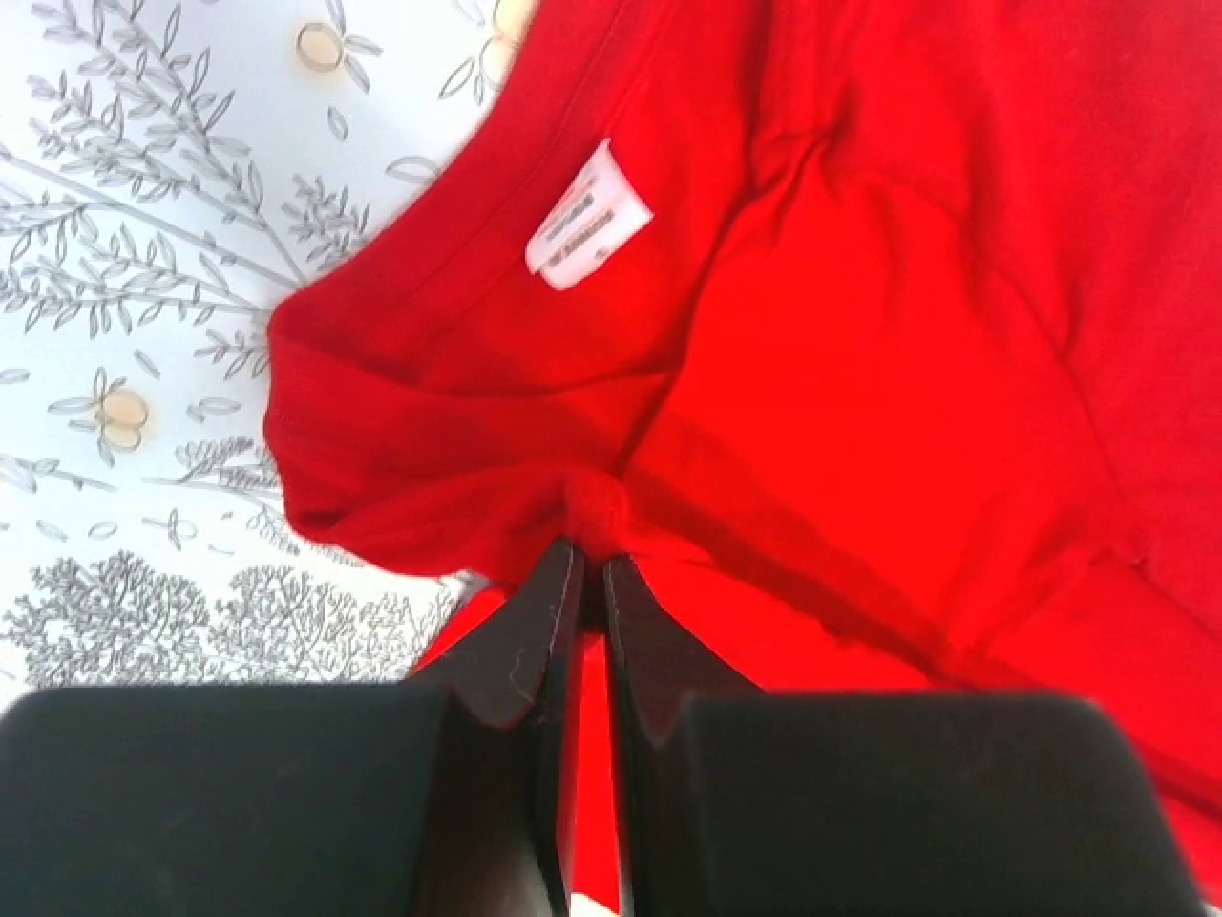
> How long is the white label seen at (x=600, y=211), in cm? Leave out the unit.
2.6
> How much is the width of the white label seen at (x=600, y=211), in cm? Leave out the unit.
1.5
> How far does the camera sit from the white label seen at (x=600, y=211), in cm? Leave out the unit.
15.1
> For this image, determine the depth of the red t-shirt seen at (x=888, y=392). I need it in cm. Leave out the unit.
21.4
